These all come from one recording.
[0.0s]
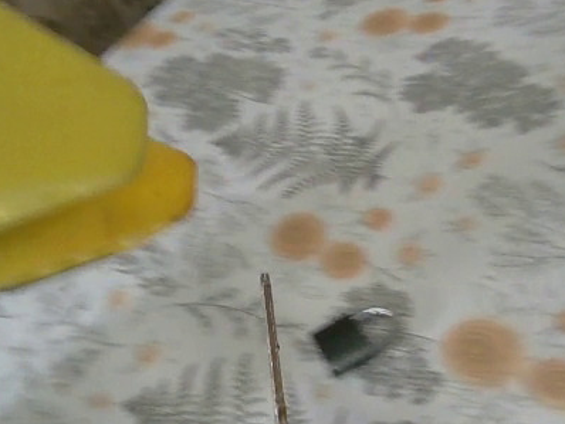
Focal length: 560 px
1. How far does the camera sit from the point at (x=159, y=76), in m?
0.572 meters
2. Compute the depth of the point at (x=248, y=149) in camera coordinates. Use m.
0.465 meters
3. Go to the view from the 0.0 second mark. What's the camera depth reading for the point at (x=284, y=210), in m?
0.412 meters
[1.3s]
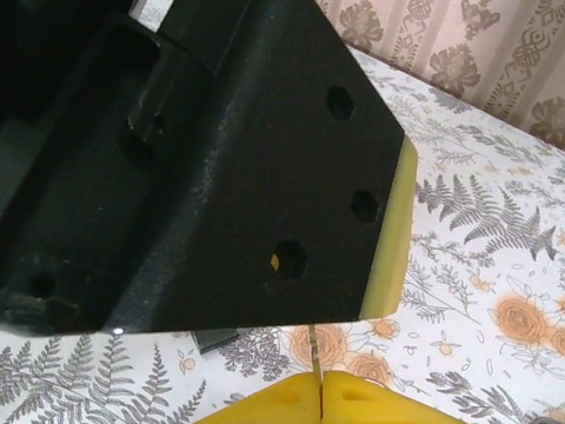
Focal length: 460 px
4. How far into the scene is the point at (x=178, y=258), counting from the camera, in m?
0.056 meters
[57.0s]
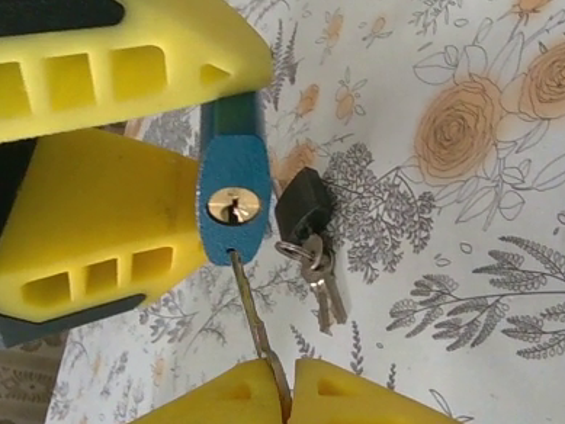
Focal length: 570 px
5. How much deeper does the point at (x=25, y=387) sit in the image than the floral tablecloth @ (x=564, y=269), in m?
0.484 meters
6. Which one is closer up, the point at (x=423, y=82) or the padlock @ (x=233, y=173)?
the padlock @ (x=233, y=173)
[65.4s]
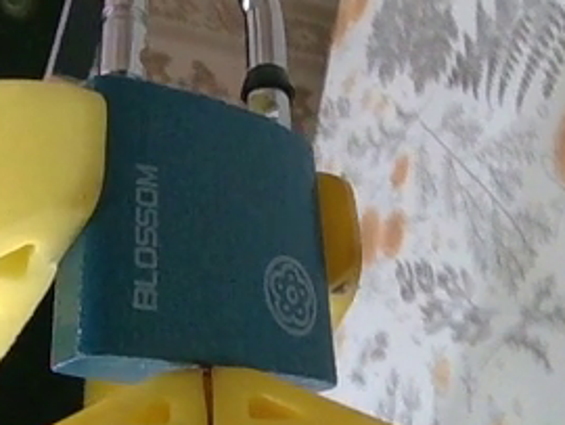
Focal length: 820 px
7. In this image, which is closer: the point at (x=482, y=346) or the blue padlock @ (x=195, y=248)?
the blue padlock @ (x=195, y=248)
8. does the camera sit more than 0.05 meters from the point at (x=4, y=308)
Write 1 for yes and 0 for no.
1
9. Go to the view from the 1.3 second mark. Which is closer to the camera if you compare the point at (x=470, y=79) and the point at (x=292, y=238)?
the point at (x=292, y=238)
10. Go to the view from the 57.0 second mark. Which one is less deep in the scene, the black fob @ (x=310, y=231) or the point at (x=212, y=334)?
the black fob @ (x=310, y=231)
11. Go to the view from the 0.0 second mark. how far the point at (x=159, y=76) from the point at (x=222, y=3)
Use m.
0.119 meters
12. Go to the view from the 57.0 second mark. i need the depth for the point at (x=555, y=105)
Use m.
0.174 meters
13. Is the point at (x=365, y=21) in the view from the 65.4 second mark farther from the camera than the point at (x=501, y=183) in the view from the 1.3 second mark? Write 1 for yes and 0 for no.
1
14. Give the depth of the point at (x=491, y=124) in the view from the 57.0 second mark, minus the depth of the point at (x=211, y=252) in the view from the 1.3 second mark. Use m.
0.136 meters
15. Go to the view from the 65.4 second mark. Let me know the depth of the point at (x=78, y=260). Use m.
0.091 meters
